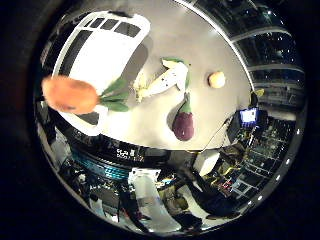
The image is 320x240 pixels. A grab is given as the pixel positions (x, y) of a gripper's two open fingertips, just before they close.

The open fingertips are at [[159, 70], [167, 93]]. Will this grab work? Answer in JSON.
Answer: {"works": true}

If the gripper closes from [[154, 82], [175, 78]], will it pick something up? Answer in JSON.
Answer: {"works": false, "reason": "too_narrow"}

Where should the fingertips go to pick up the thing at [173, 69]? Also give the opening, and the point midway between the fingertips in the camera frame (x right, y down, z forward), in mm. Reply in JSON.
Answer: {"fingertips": [[161, 70], [166, 92]], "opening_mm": 88, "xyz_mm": [-21, -72, 281]}

